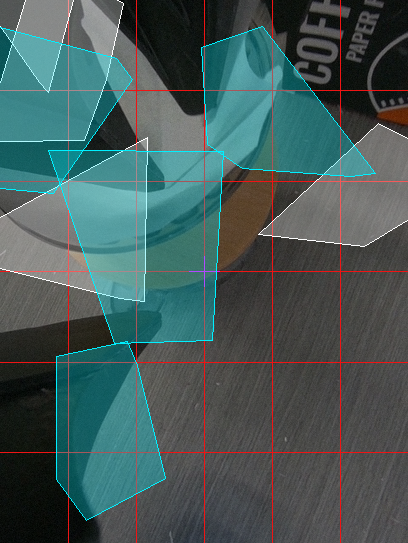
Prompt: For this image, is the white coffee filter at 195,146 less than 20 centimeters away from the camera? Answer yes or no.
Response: Yes.

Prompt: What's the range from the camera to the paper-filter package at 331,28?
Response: 21.7 centimeters.

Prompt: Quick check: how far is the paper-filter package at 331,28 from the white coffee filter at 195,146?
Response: 15.6 centimeters.

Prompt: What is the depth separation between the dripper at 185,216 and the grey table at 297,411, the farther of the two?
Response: 13.8 centimeters.

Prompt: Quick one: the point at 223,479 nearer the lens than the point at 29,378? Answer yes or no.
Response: No.

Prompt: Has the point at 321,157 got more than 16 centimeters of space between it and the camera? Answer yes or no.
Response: Yes.

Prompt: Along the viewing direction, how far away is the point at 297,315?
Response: 26.4 centimeters.

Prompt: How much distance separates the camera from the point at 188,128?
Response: 13.7 centimeters.

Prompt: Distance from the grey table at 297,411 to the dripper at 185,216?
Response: 19.1 centimeters.

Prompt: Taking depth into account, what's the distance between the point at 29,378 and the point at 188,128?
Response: 10.4 centimeters.

